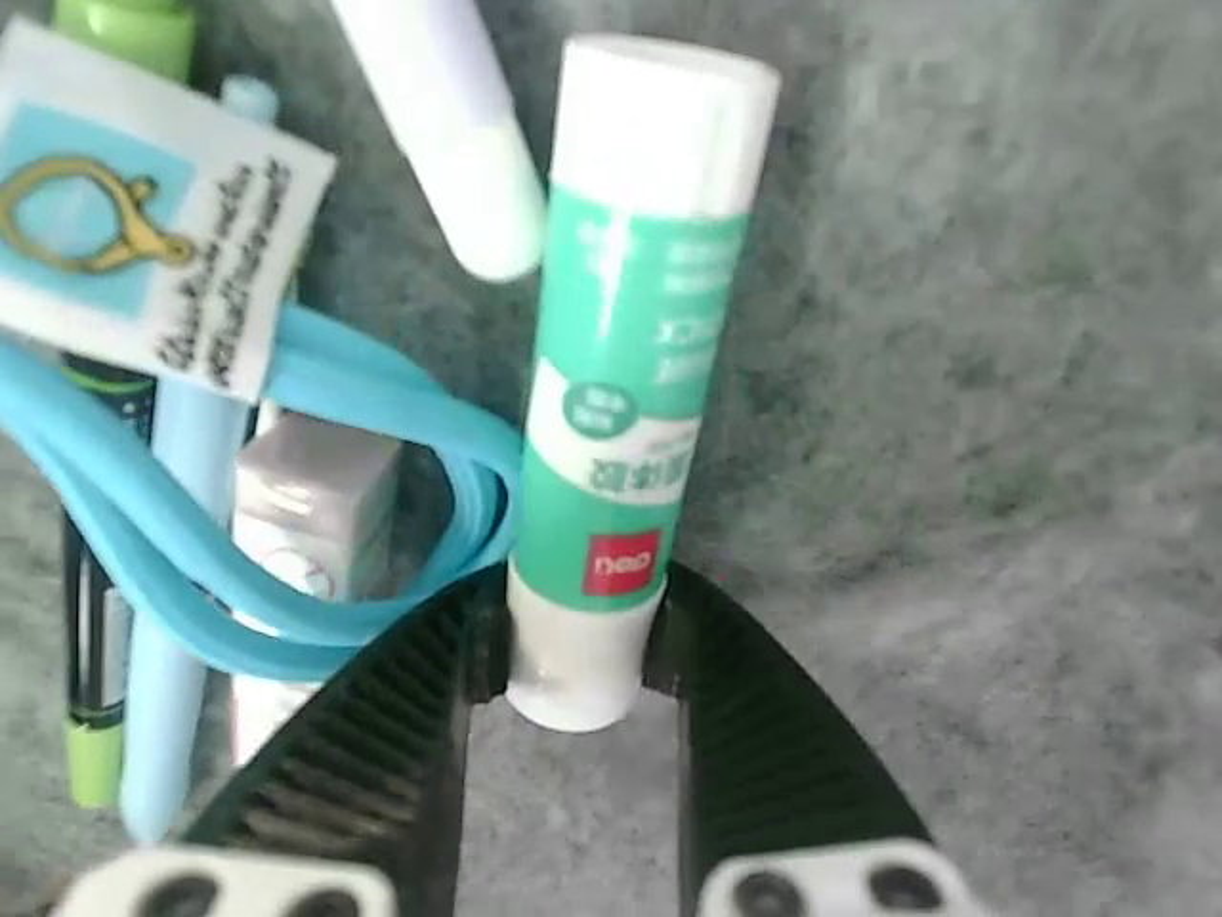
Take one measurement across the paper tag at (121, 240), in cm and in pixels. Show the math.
Physical size ≈ 2.8 cm
Endpoints: (84, 354), (174, 84)
Size in pixels = √((174 - 84)² + (354 - 84)²) = 285 px
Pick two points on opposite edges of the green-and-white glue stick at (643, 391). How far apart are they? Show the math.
Physical size ≈ 1.9 cm
Endpoints: (535, 368), (703, 404)
Size in pixels = √((703 - 535)² + (404 - 368)²) = 172 px
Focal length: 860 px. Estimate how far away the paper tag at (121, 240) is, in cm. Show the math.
Depth = focal length × physical size / size in pixels = 860 × 2.8 / 285 = 8.4 cm
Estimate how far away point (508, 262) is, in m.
0.094
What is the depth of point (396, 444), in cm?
11.4
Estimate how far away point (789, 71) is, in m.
0.089
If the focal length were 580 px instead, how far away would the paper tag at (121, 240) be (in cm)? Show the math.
Depth = focal length × physical size / size in pixels = 580 × 2.8 / 285 = 5.7 cm
